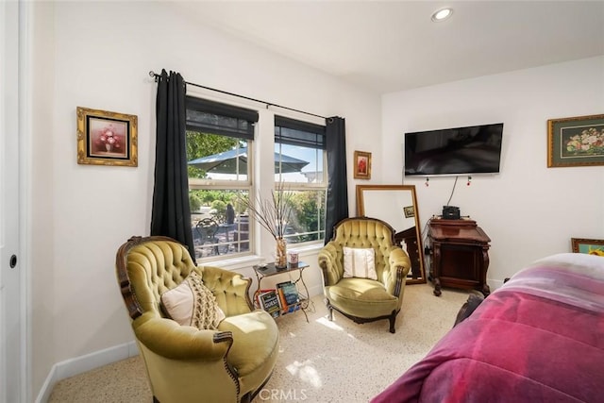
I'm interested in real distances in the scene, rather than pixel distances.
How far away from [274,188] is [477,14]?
94.1 inches

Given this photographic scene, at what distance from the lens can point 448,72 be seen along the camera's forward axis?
3152 millimetres

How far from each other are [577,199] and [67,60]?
498 cm

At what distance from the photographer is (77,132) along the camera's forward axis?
1.70m

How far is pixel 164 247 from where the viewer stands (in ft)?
5.60

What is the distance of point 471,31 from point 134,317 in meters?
3.44

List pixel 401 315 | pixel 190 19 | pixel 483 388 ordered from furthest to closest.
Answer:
1. pixel 401 315
2. pixel 190 19
3. pixel 483 388

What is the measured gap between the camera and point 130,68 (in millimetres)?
1879

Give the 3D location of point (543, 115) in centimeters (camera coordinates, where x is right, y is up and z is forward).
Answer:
(292, 104, 298)

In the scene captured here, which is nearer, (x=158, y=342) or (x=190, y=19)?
(x=158, y=342)

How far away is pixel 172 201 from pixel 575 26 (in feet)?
12.7

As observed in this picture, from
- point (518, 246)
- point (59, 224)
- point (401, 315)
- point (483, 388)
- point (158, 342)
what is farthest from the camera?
point (518, 246)

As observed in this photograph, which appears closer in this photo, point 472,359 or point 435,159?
point 472,359

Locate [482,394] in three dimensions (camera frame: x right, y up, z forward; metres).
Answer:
(0.48, -0.51, 0.65)

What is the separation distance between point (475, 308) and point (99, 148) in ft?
8.40

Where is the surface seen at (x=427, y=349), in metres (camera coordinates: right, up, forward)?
(1.02, -1.20, 1.99)

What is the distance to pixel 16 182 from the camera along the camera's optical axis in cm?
125

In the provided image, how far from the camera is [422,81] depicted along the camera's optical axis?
3.44 m

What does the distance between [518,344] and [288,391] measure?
1.34m

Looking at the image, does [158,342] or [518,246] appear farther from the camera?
[518,246]

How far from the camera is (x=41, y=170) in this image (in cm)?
147

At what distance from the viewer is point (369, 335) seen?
7.22ft

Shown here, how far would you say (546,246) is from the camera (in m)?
2.96
